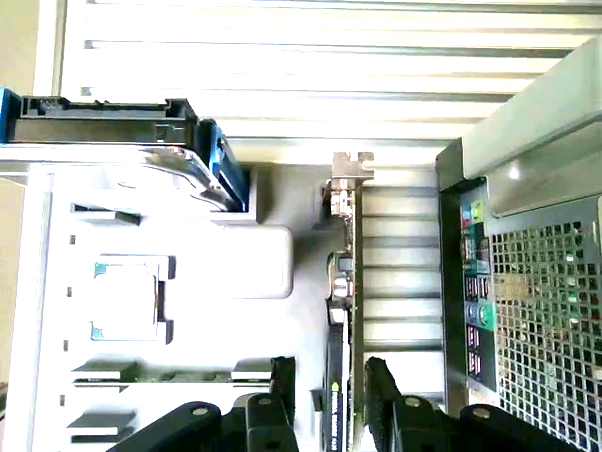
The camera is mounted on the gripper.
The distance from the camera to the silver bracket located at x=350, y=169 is 17 centimeters.
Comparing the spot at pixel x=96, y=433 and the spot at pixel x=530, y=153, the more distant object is the spot at pixel x=96, y=433.
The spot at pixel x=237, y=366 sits 27 centimeters from the camera.
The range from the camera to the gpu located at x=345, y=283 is 21 centimeters.
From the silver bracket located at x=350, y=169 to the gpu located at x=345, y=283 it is 7 centimeters.
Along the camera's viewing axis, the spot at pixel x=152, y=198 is 20 centimeters out.
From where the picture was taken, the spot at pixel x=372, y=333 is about 28 centimeters away.
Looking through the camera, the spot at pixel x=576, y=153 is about 16 centimeters away.
